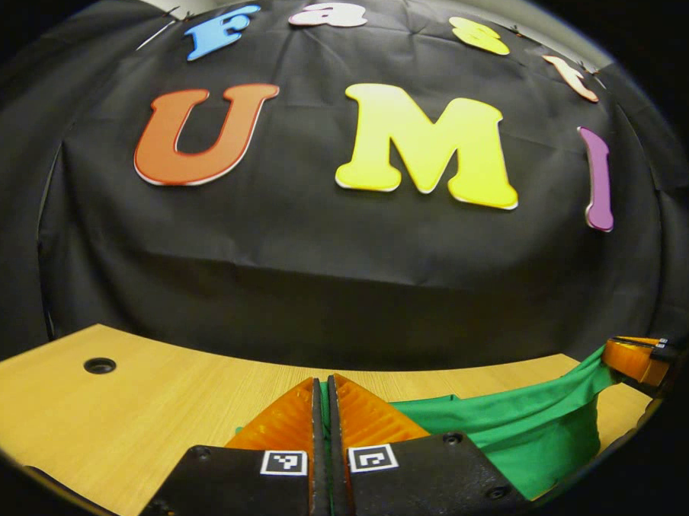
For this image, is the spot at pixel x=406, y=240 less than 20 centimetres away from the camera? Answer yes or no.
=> No.
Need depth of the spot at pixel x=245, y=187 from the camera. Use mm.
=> Roughly 329 millimetres.
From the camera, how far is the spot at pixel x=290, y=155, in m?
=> I'd say 0.338 metres.
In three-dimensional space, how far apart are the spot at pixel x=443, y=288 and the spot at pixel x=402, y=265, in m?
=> Approximately 0.084 metres.
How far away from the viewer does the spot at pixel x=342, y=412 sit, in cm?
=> The spot at pixel x=342, y=412 sits about 8.4 centimetres away.
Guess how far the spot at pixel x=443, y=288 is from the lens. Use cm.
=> I'd say 36.4 centimetres.
